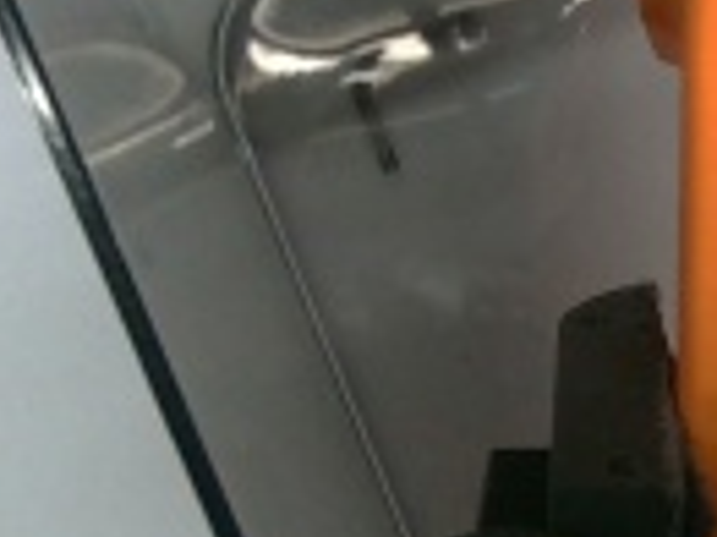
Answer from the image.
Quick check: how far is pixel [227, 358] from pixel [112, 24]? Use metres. About 0.053 m apart.
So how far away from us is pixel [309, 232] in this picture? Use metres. That's 0.188 m.
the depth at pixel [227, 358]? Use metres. Approximately 0.187 m.
